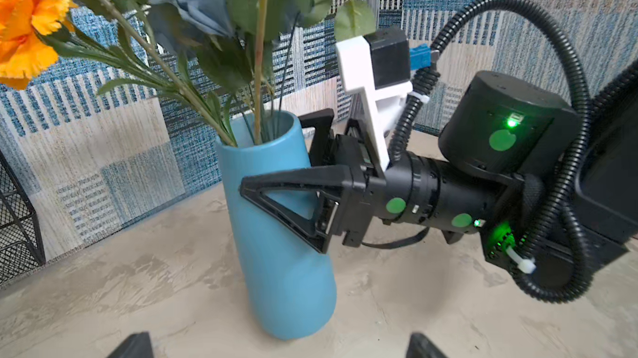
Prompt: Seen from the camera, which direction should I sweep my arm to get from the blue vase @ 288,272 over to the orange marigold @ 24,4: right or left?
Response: left

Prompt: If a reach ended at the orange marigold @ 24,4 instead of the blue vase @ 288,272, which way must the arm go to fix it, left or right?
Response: right

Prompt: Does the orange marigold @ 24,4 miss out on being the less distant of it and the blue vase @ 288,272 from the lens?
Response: no

